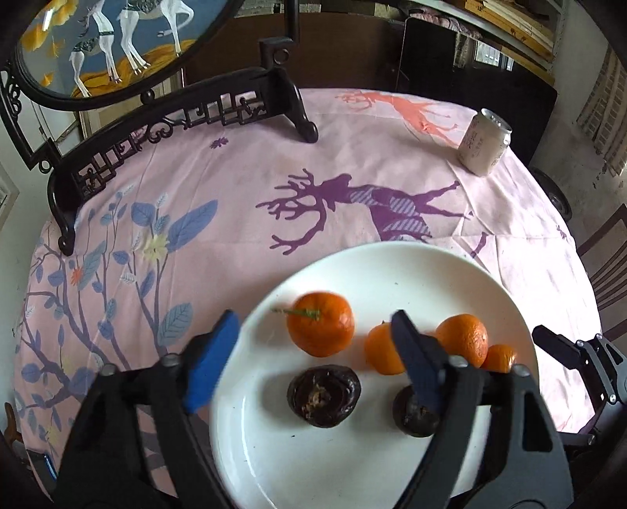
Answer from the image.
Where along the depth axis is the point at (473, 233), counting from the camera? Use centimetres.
21.6 centimetres
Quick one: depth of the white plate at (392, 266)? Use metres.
0.176 metres
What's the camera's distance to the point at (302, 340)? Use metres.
0.138 metres
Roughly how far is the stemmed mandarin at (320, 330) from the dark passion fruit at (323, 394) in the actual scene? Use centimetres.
4.1 centimetres
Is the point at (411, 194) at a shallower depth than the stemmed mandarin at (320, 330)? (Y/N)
N
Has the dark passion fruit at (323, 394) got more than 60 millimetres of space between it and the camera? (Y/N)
Y
